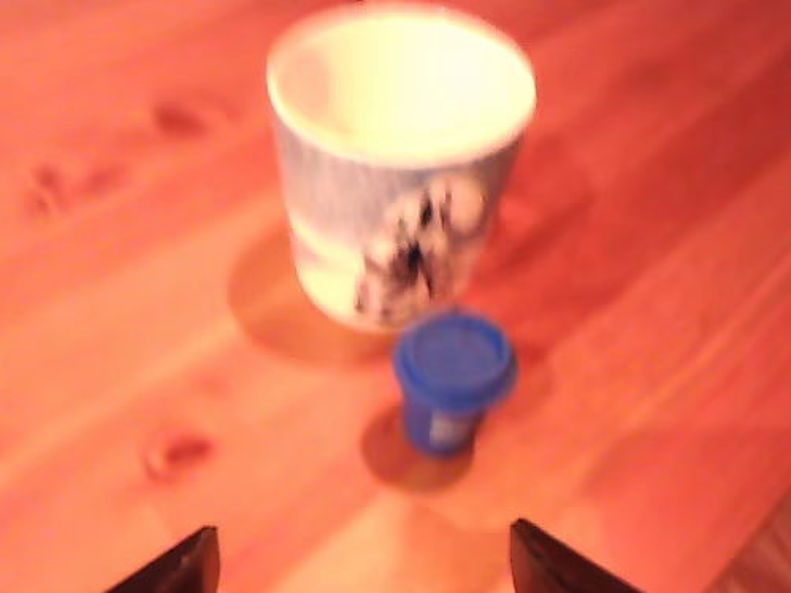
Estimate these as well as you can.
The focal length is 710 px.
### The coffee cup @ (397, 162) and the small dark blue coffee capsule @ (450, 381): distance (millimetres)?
Roughly 63 mm.

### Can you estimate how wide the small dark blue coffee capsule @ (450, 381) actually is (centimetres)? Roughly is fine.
Something like 3 cm.

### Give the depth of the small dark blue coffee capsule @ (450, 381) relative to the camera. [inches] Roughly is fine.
About 8 in.

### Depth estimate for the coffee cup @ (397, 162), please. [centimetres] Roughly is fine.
That's 20 cm.

